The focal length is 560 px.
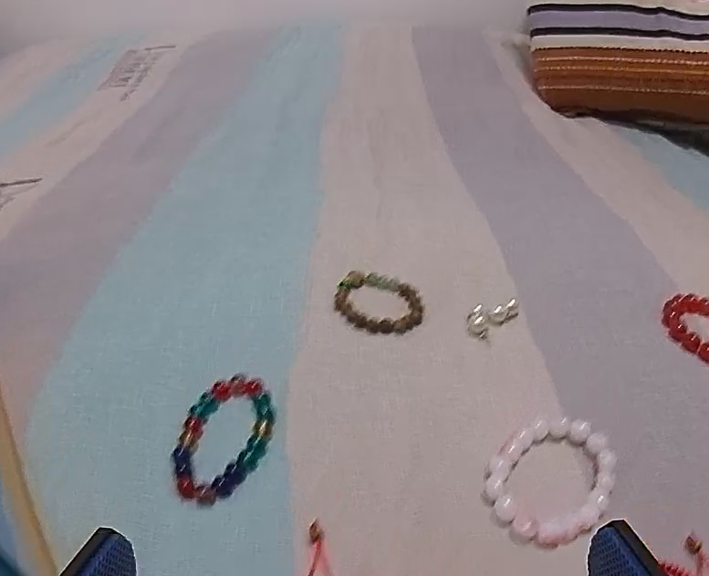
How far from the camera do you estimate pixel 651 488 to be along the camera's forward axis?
24.6 centimetres

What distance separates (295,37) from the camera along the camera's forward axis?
1.074 metres

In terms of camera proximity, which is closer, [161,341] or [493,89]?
[161,341]

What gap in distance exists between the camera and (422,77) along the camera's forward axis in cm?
90.2

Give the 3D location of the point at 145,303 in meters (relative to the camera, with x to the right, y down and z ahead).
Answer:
(-0.141, 0.008, 0.363)

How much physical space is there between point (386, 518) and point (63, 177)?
0.554 m

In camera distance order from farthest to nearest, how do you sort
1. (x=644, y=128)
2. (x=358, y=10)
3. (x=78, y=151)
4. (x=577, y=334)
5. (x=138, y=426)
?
(x=358, y=10) → (x=644, y=128) → (x=78, y=151) → (x=577, y=334) → (x=138, y=426)

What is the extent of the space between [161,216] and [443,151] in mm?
327

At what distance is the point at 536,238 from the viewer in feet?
1.503

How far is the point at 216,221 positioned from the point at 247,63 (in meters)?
0.609

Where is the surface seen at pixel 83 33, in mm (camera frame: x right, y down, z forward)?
(-632, -632, 1130)

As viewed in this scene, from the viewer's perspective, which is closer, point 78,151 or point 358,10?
point 78,151

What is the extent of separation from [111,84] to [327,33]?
1.479 feet

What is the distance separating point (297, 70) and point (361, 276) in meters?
0.662

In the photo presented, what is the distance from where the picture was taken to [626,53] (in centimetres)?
74.9

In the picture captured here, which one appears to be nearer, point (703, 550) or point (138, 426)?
point (703, 550)

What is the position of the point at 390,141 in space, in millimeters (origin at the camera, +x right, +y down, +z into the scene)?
(42, -178, 662)

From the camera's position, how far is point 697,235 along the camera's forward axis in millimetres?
495

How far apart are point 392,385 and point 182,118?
0.586 m

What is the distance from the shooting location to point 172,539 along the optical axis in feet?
0.730

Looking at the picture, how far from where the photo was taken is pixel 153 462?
25.5 centimetres

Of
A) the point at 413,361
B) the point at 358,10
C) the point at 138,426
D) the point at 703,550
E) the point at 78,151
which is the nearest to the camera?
the point at 703,550

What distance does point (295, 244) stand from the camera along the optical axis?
431mm
